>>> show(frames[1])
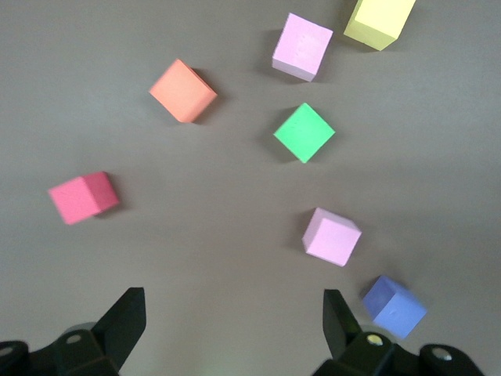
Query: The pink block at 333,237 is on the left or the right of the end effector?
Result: Right.
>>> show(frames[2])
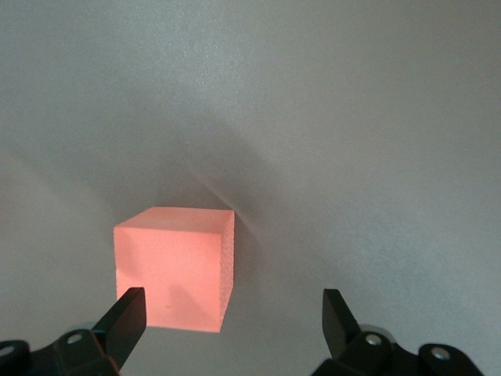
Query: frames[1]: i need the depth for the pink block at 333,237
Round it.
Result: Roughly 18 in.
